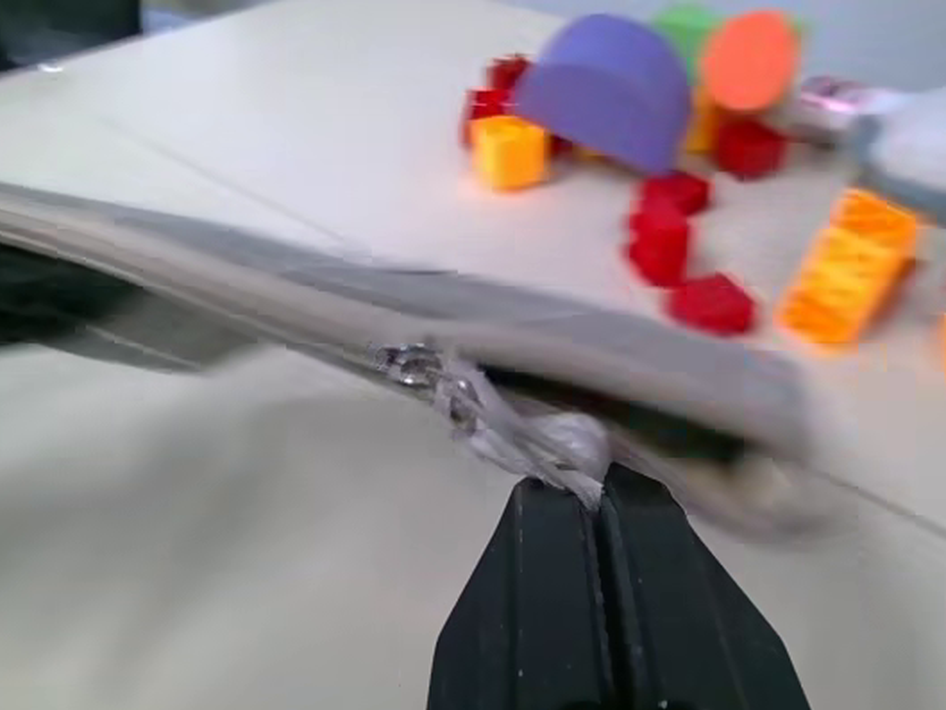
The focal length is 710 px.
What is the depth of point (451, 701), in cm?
6.0
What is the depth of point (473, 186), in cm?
42.0
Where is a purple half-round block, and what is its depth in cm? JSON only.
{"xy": [608, 88], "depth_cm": 36.2}
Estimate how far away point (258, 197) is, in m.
0.417
